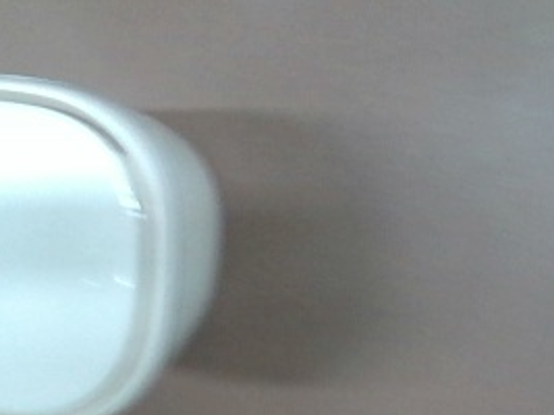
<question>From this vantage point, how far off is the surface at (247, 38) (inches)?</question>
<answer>16.0</answer>
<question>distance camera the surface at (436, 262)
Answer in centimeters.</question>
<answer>40.1</answer>
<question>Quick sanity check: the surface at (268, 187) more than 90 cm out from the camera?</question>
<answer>no</answer>
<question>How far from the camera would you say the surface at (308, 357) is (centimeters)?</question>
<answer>41.0</answer>
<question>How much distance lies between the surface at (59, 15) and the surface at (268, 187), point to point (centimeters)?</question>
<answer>13.6</answer>
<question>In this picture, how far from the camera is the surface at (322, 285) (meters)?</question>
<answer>0.408</answer>
